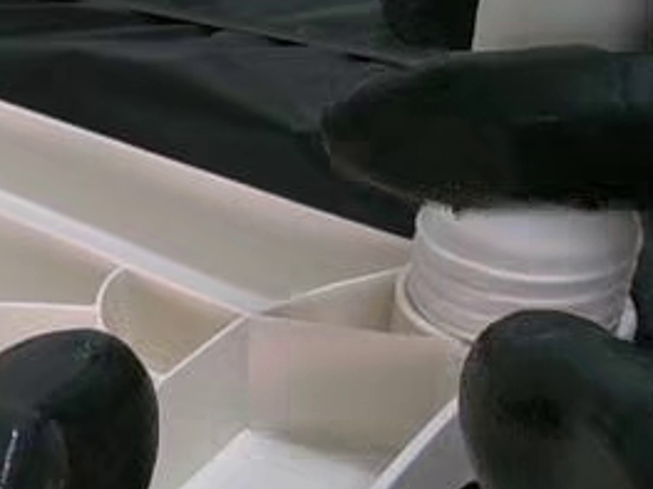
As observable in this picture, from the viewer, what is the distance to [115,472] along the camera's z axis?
88 mm

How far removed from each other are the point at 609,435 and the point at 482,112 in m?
0.107

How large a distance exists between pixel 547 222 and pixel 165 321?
0.089 metres

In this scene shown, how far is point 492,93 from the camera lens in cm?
17.5

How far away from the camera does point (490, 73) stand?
0.575 ft

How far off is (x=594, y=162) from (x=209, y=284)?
10.5cm

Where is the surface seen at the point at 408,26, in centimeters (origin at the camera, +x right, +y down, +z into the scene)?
(1.8, -4.8, 23.1)

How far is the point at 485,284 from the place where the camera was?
0.199 meters

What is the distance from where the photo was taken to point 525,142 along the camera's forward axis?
0.174 metres

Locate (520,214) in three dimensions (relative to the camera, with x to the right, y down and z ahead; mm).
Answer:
(35, -5, 192)

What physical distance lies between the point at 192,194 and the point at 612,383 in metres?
0.181

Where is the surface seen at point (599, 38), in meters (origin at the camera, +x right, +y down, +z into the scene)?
(0.048, -0.036, 0.188)

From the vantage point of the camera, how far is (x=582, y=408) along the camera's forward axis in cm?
8.0

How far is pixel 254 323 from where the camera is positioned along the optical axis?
0.211 m

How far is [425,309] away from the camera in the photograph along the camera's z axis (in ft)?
0.694

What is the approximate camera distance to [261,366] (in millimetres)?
210
